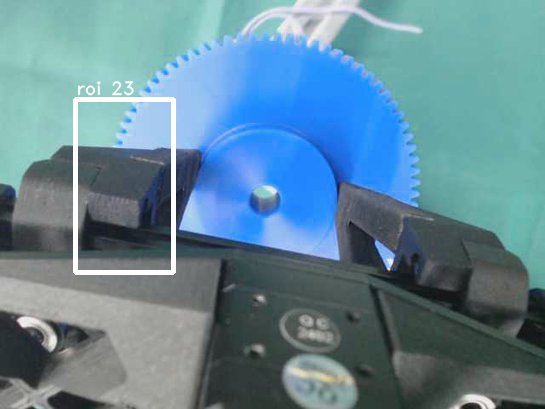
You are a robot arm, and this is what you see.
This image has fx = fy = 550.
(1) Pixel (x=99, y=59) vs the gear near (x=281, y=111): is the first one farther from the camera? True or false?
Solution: true
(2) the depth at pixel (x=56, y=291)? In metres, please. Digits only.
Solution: 0.089
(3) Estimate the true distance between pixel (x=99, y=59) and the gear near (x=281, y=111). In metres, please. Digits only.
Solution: 0.171
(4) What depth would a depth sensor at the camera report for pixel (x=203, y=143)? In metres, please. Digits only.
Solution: 0.181
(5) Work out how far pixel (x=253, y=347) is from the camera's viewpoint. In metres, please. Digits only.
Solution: 0.081
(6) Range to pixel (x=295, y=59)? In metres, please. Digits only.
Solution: 0.173
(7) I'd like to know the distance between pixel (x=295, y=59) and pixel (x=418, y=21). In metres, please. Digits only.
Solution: 0.167
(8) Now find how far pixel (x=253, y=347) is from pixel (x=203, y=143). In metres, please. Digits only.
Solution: 0.110
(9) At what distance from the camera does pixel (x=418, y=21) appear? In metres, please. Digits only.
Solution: 0.310
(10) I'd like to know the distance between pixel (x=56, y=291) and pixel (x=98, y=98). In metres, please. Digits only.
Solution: 0.244
